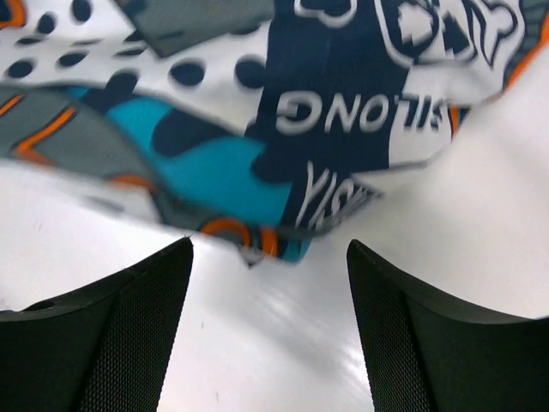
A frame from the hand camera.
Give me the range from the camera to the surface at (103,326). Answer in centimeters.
7.6 cm
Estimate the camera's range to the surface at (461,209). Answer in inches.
7.7 in
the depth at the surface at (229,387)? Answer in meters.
0.233 m
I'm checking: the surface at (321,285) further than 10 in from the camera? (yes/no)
no
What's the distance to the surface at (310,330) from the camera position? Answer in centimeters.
22.0 cm
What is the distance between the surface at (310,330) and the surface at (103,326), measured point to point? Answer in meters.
0.165 m
